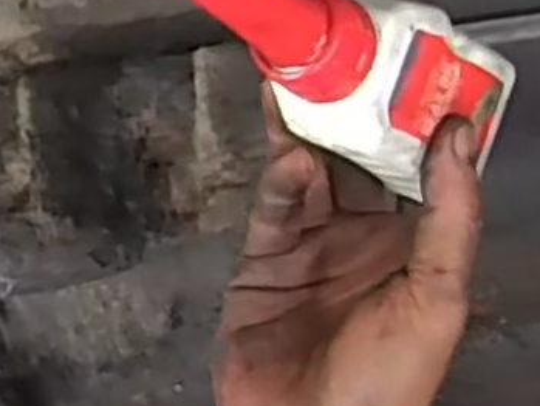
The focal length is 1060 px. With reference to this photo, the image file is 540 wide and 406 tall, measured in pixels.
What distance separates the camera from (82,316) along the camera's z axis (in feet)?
2.037

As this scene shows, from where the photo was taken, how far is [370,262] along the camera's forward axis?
36.4 centimetres

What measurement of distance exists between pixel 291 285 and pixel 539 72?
0.349 metres

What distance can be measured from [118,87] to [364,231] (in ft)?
0.840

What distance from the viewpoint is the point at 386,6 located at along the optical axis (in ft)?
0.959

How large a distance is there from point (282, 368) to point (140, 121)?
278 mm

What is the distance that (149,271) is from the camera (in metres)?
0.619

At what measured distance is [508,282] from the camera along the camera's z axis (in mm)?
660

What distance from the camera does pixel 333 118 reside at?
0.298m

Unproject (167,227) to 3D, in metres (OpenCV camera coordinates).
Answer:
(-0.054, 0.013, 0.567)

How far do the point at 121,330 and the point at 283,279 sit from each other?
29.2 cm

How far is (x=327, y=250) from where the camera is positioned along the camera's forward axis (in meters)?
0.362

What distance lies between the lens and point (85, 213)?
0.561m

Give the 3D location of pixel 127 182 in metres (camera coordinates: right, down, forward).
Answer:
(-0.078, -0.011, 0.582)

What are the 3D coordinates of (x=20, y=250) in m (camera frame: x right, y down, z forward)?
(-0.130, 0.025, 0.559)

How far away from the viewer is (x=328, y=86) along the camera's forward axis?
0.283 meters
